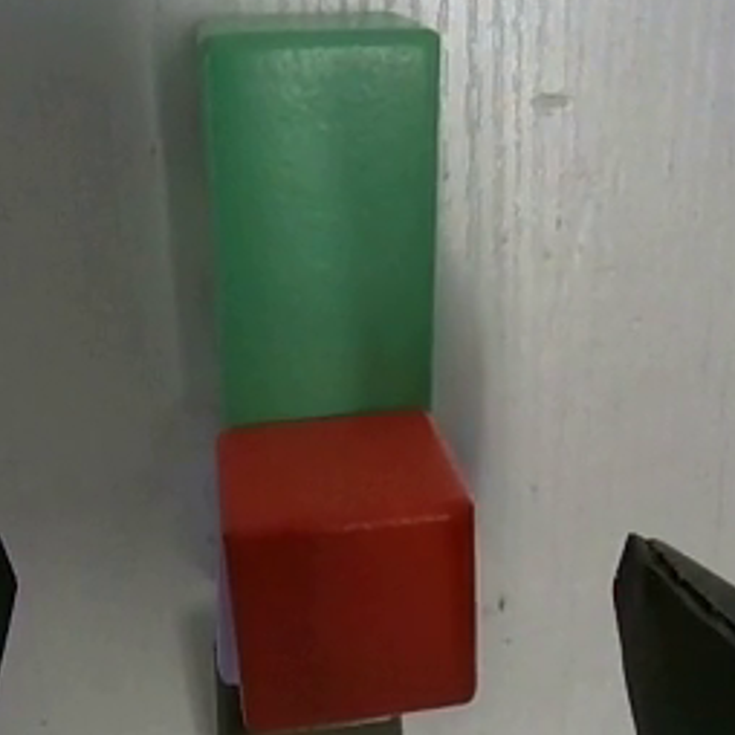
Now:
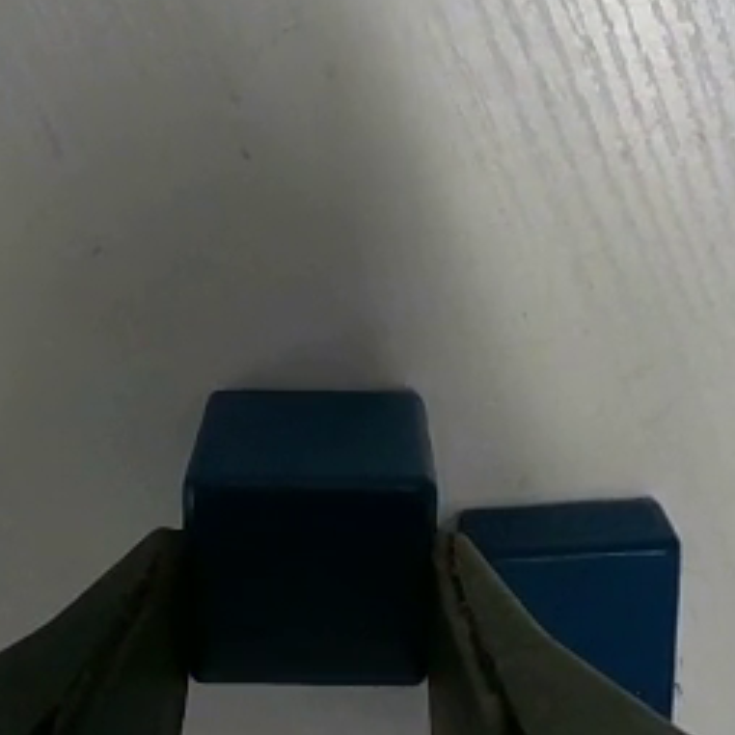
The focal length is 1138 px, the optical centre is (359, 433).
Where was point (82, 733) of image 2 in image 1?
on the gripper
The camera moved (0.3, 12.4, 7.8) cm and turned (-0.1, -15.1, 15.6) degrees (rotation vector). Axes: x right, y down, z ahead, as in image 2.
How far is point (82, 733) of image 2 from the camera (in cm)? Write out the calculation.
In image 1: it moves with the camera, so can't triangulate
Estimated depth ≈ 8.8 cm
